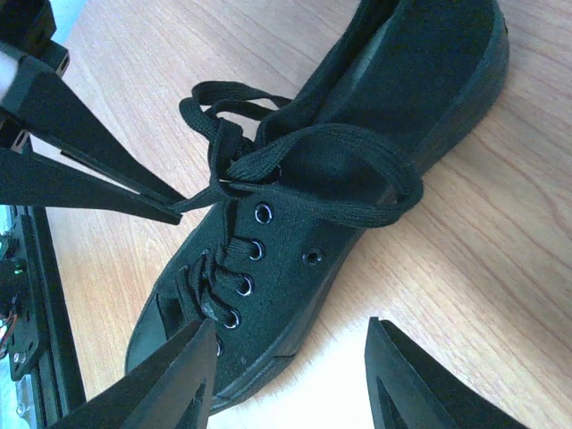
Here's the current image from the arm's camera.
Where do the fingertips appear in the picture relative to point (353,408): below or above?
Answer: above
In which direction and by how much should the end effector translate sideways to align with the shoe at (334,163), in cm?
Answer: 1.6 cm to the right
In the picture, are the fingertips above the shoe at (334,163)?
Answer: no
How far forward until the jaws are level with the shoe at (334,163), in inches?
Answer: 2.1 in
